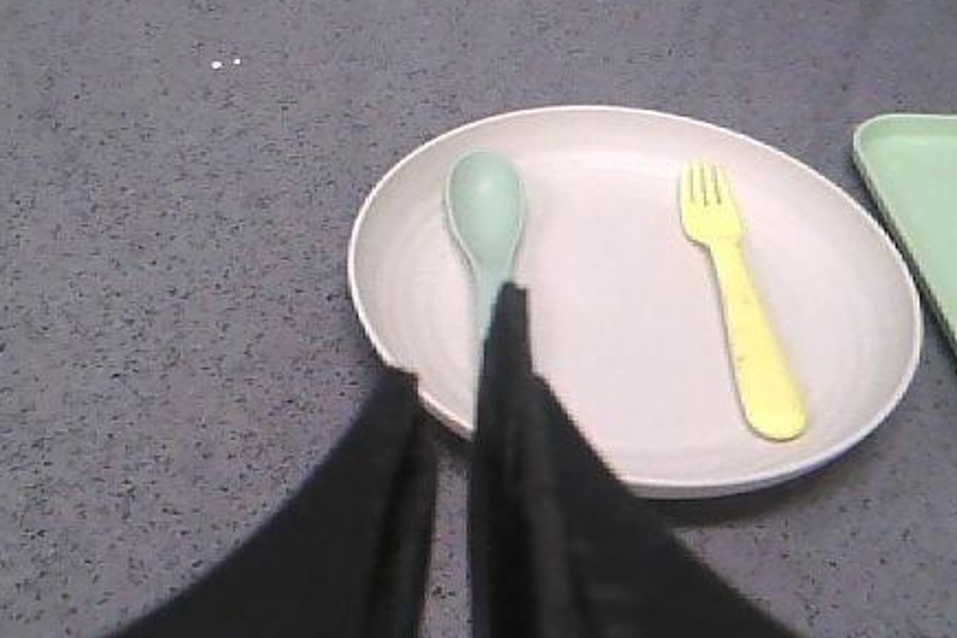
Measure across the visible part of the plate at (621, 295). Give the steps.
Physical size ≈ 21.9 cm
Opposite edges: (365, 205), (905, 385)
Size in pixels = √((905 - 365)² + (385 - 205)²) = 569 px
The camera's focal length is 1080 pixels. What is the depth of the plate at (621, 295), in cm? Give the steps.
Depth = focal length · physical size / size in pixels = 1080 · 21.9 / 569 = 41.6 cm
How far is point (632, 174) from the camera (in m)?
0.510
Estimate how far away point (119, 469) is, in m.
0.376
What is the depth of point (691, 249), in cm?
47.8
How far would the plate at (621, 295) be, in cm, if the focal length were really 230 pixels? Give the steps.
Depth = focal length · physical size / size in pixels = 230 · 21.9 / 569 = 8.9 cm
